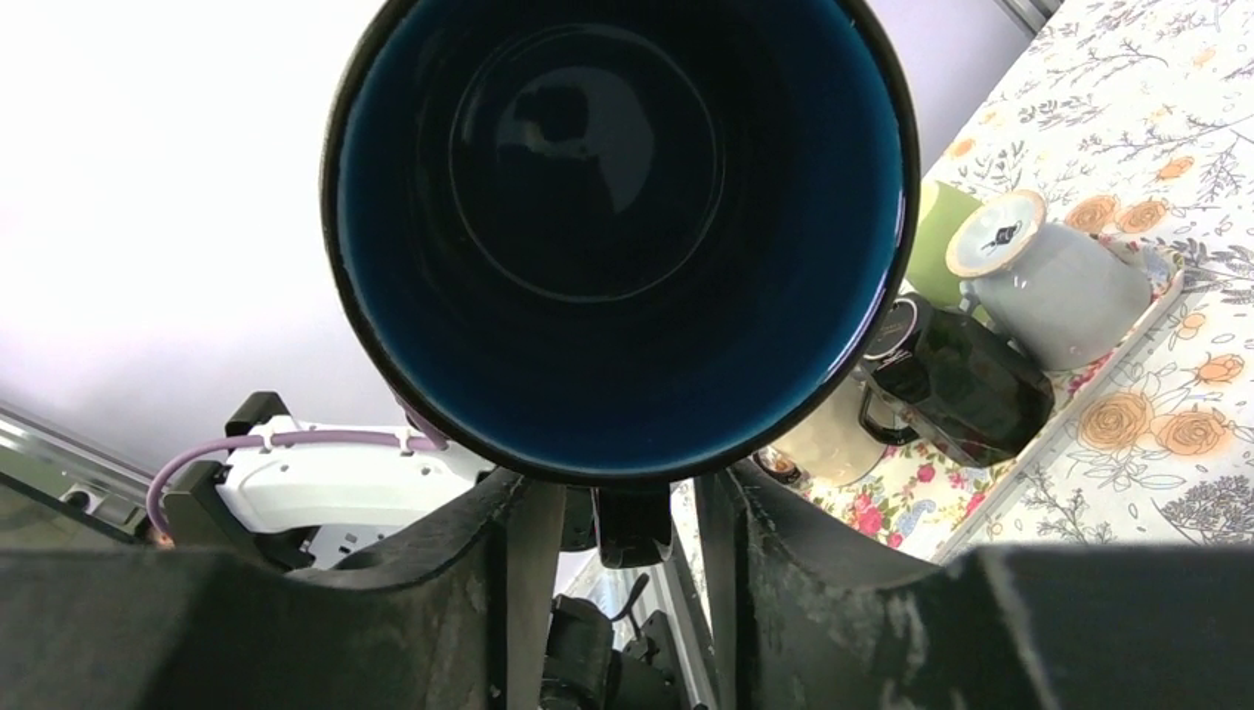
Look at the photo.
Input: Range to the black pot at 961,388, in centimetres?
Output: 39.5 cm
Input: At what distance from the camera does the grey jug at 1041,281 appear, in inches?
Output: 15.2 in
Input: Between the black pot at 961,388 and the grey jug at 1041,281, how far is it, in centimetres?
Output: 8.0 cm
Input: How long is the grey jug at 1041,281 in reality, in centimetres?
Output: 11.8 cm
